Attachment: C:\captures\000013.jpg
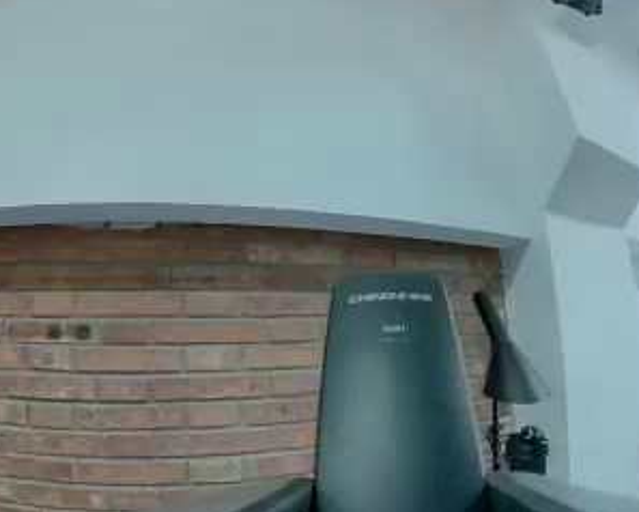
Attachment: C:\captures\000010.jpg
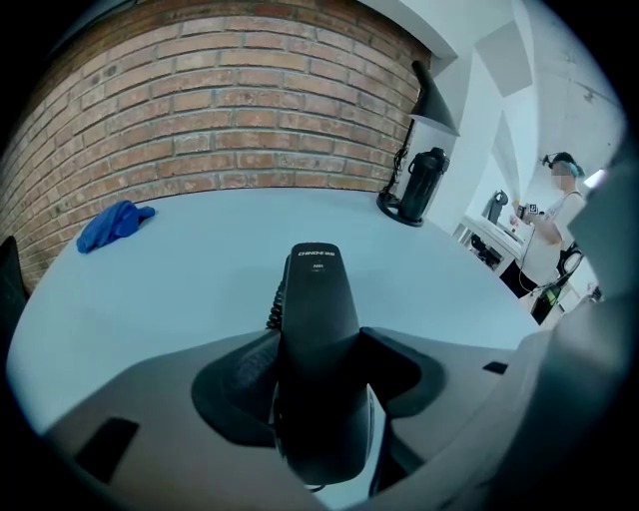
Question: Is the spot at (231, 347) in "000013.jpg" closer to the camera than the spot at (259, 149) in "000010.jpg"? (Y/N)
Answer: N.

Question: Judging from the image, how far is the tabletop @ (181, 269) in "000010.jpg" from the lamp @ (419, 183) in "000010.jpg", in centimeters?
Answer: 53.6 centimetres.

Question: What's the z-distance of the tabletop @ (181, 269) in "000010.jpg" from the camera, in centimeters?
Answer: 17.6 centimetres.

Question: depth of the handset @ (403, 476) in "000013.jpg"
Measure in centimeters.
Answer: 8.4 centimetres.

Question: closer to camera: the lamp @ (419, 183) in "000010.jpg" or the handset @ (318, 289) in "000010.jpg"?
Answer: The handset.

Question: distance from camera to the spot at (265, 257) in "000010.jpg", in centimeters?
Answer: 22.1 centimetres.

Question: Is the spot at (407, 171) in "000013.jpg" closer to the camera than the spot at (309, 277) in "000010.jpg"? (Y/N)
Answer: N.

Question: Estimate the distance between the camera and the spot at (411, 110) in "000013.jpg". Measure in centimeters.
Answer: 79.1 centimetres.

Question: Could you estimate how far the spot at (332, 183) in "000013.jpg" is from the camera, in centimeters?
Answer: 68.3 centimetres.

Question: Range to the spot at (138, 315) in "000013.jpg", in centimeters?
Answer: 66.4 centimetres.

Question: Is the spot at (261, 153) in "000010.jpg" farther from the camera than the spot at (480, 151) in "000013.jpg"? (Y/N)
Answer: N.

